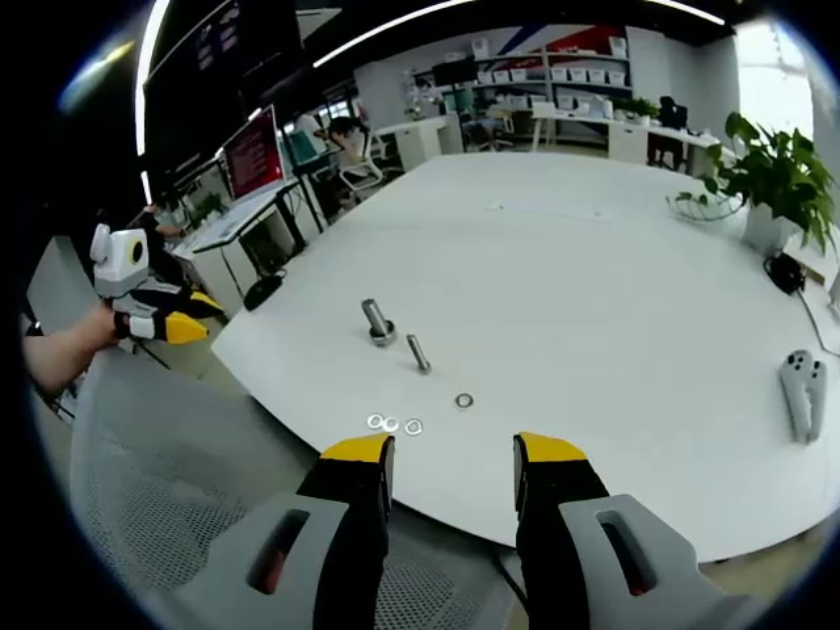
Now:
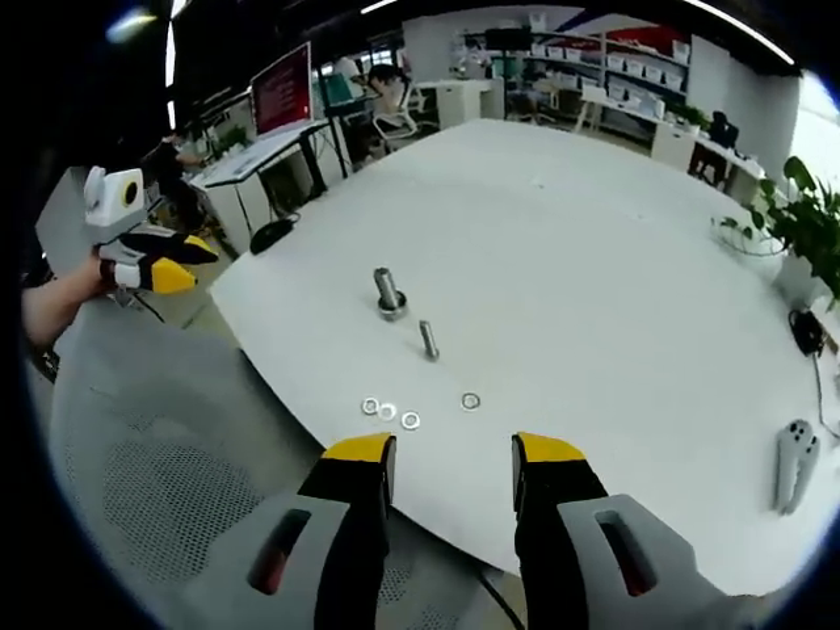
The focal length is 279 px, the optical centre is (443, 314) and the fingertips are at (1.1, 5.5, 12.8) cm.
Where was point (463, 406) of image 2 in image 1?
[458, 405]
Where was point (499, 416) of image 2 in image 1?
[495, 412]
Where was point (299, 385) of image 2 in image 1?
[307, 414]
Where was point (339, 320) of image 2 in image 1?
[336, 353]
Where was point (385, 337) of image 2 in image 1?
[378, 361]
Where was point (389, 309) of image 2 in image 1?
[379, 335]
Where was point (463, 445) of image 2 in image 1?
[464, 441]
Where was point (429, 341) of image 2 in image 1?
[419, 355]
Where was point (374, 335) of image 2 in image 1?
[368, 360]
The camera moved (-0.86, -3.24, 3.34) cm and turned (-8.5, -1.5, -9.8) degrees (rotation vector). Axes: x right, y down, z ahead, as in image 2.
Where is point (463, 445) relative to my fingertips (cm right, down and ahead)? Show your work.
Same point in image 1: (464, 441)
Lens distortion: small
Corrected for the turn = (464, 441) rotated by (8.5, 1.5, 9.8) degrees = (453, 396)
Disparity in y = 396 - 445 = -49 px
Pixels from centre = 396 - 314 = 82 px
Depth = (focal length × move down - pixels from centre × move ahead) / disparity = (279 × (-3.24) - 82 × 3.34) / (-49) = (-903.96 - 273.88) / (-49) = -1177.84 / (-49) = 24.0 cm
Right of the camera ≈ 1.9 cm
Down from the camera ≈ 12.2 cm
Offset = (right, down, depth) - fingertips = (1.9, 12.2, 24.0) - (1.1, 5.5, 12.8) = (0.8, 6.7, 11.2) cm
Is that point where the fingertips would close? no
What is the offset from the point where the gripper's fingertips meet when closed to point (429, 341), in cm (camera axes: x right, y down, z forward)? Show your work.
Same point in image 1: (419, 355)
Lens distortion: small
Corrected for the turn = (419, 355) rotated by (8.5, 1.5, 9.8) degrees = (423, 309)
Disparity in y = 309 - 341 = -32 px
Pixels from centre = 309 - 314 = -5 px
Depth = (focal length × move down - pixels from centre × move ahead) / disparity = (279 × (-3.24) - (-5) × 3.34) / (-32) = (-903.96 - (-16.7)) / (-32) = -887.26 / (-32) = 27.7 cm
Right of the camera = (x - centre x) × depth / focal length = (429 - 443) × 27.7 / 279 = -1.4 cm
Down from the camera = (y - centre y) × depth / focal length = (341 - 314) × 27.7 / 279 = 2.7 cm
Offset = (right, down, depth) - fingertips = (-1.4, 2.7, 27.7) - (1.1, 5.5, 12.8) = (-2.5, -2.8, 14.9) cm
Is that point where the fingertips would close? no
